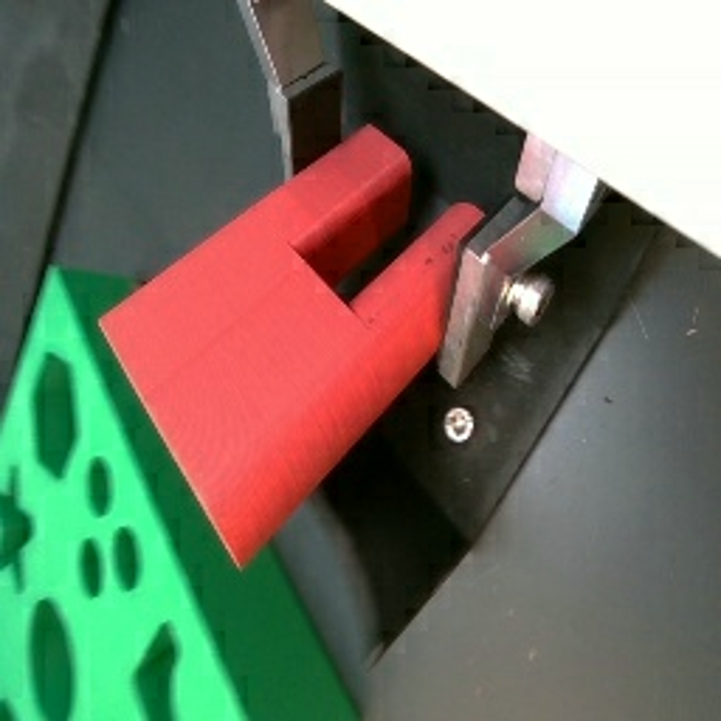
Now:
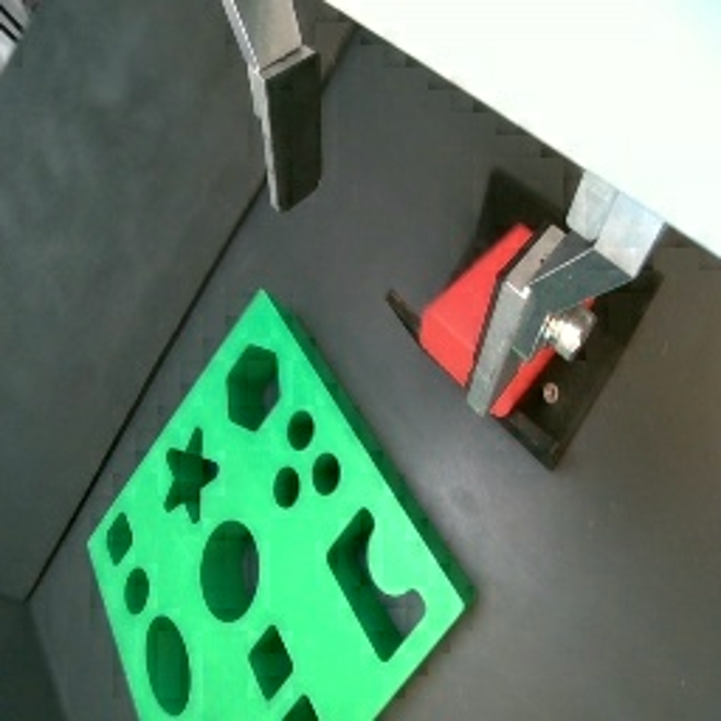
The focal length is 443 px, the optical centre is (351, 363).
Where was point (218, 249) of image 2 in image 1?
[56, 192]
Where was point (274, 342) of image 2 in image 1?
[72, 350]
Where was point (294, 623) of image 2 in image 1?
out of view
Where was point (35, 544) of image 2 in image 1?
out of view
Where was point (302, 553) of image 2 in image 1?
[109, 667]
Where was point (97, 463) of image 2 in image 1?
out of view
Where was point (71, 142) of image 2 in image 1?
out of view
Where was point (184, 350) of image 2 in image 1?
hidden
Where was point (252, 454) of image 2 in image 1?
[59, 513]
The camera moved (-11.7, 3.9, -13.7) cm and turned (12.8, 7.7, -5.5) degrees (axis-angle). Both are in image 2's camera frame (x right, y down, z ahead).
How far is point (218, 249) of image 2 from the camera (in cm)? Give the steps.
Same point in image 1: (56, 192)
Lens distortion: small, but non-square pixels can throw off triangulation
Estimated depth ≈ 43.9 cm
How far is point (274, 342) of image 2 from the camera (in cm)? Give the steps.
Same point in image 1: (72, 350)
Lens distortion: small
Without the rotation = (72, 350) rotated by (-12.8, -7.7, 5.5) degrees = (-26, 421)
Parallax in x = -26 - 274 = -300 px
Pixels from centre = -26 - 351 = -377 px
Depth = (focal length · move right - pixels from centre · move ahead) / parallax = (443 · (-11.7) - (-377) · (-13.7)) / (-300) = (-5183.1 - 5164.9) / (-300) = -10348 / (-300) = 34.5 cm
